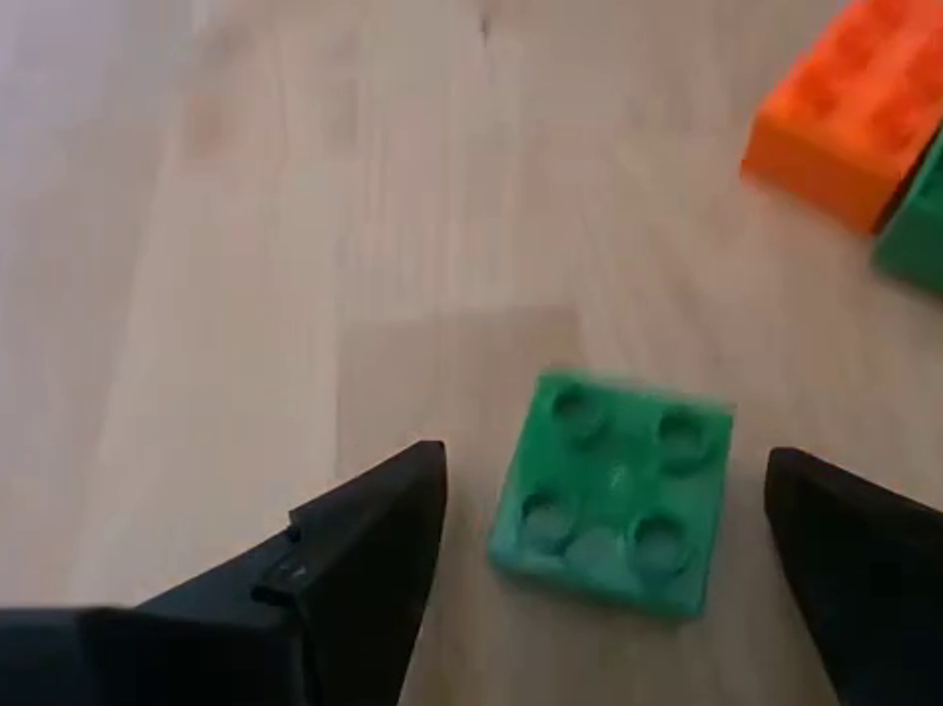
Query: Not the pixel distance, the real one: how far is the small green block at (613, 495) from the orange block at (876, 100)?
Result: Approximately 0.094 m.
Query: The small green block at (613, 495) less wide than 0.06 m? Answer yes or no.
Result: Yes.
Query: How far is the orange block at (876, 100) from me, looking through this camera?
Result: Approximately 0.126 m.
